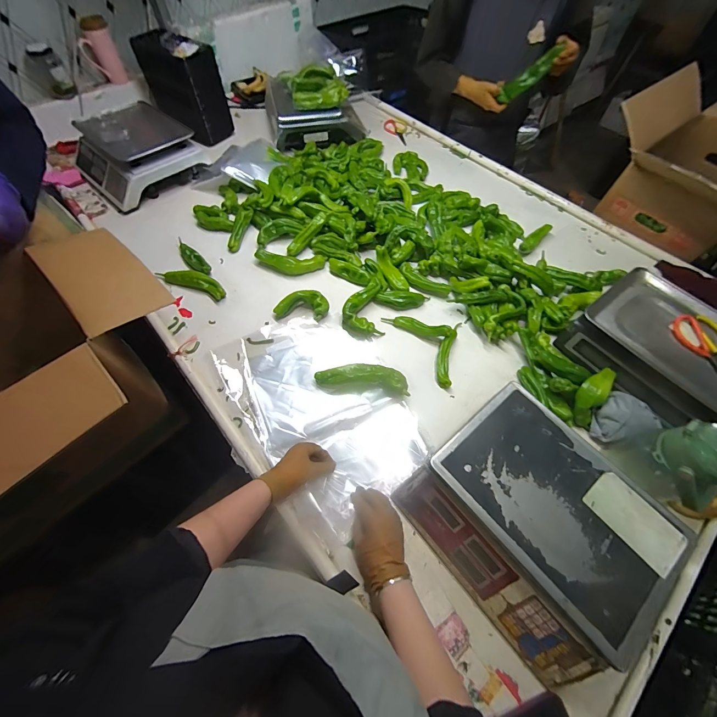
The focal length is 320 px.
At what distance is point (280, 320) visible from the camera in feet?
2.494

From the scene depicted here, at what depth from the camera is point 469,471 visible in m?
0.500

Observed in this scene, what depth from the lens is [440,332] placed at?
708 millimetres

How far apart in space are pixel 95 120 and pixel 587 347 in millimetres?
1445

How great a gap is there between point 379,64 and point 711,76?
180.8 centimetres

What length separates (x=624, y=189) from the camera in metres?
0.896

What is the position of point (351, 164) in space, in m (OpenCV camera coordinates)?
(-0.024, -0.623, 1.012)

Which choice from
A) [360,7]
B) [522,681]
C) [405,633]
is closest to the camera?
[405,633]

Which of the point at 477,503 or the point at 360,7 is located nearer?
the point at 477,503

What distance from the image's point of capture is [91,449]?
0.650 m

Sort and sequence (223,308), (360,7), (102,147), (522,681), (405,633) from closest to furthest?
(405,633), (522,681), (223,308), (102,147), (360,7)

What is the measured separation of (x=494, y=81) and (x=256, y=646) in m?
1.437

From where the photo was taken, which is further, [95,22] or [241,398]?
[95,22]

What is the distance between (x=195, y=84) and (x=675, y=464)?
1.507 meters

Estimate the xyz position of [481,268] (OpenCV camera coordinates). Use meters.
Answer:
(0.303, -0.223, 0.780)

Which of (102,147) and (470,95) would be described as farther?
(470,95)

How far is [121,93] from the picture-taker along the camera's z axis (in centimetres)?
109.1

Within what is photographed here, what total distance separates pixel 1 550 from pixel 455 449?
0.894m

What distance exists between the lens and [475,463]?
50.5 cm

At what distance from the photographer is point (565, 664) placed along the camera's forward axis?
0.430m

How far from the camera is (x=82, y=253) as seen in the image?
572 mm

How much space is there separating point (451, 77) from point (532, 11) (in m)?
0.245

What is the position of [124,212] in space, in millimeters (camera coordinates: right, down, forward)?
(-674, -419, 907)
